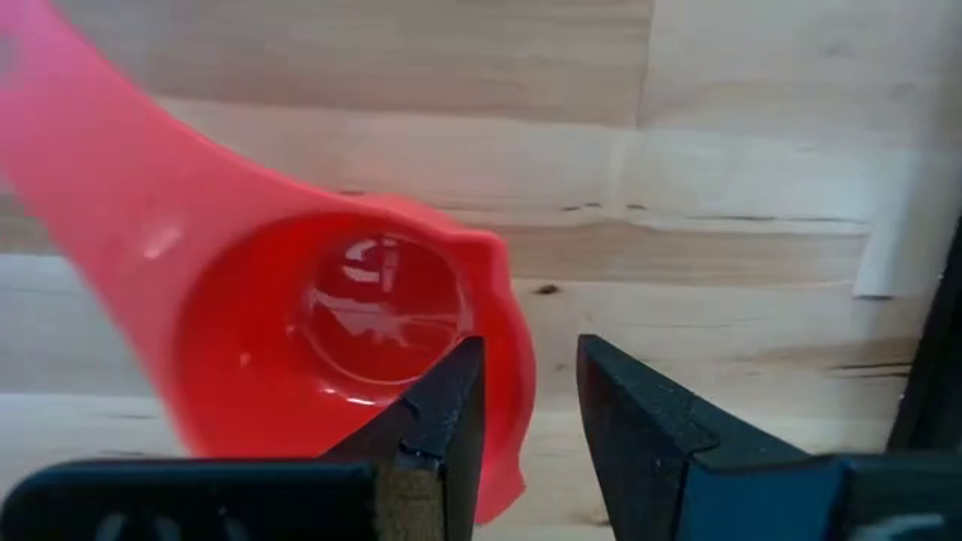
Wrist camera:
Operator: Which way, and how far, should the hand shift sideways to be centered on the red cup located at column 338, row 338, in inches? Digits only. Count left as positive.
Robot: 2.1
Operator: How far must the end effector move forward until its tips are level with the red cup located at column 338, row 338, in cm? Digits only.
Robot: 2.6
